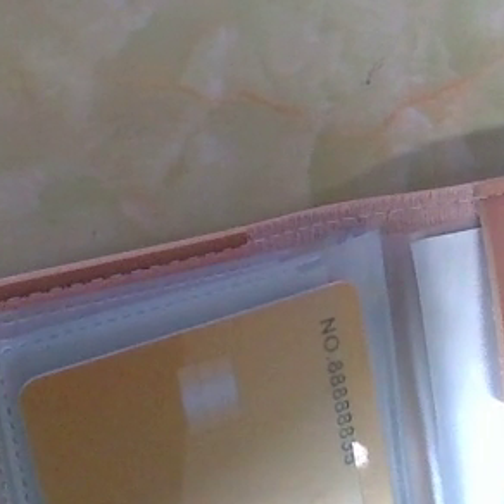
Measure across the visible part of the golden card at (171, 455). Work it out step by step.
True size ~ 5.6 cm
Edge pixels: (39, 473), (383, 427)
Size in pixels = sqrt((383 - 39)**2 + (473 - 427)**2) = 347 px
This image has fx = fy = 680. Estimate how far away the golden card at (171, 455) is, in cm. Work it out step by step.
Distance = focal length * true size / size in pixels = 680 * 5.6 / 347 = 11.0 cm
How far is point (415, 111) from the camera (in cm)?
12.5
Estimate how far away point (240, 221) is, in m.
0.114
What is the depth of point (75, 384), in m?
0.095
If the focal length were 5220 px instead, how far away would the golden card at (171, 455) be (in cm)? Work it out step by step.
Distance = focal length * true size / size in pixels = 5220 * 5.6 / 347 = 84.2 cm
